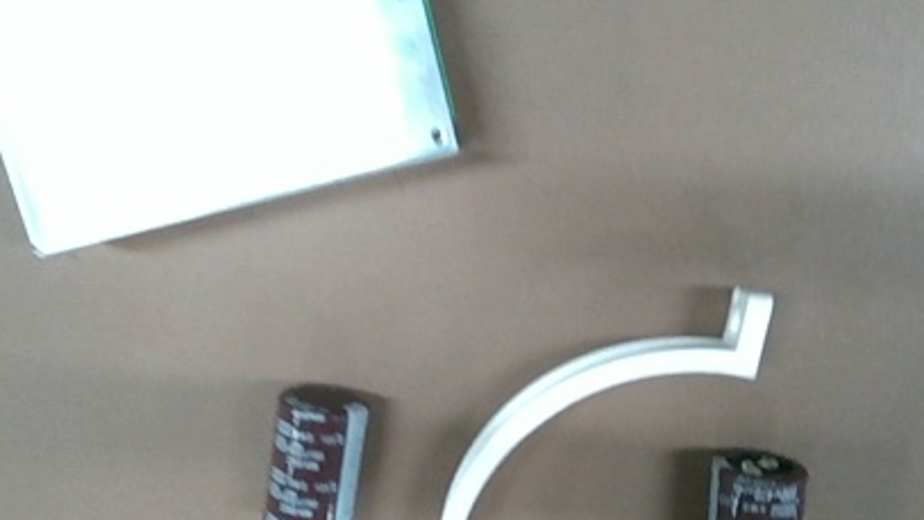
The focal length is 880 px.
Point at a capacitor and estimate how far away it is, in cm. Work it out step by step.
Position in the image: (318, 434)
Opposite edges: (274, 458), (359, 471)
Size in pixels = sqrt((359 - 274)**2 + (471 - 458)**2) = 86 px
Real size ~ 2.7 cm
Distance = focal length * real size / size in pixels = 880 * 2.7 / 86 = 27.6 cm
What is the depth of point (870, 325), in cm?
28.9
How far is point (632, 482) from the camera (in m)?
0.304
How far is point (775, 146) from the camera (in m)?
0.279
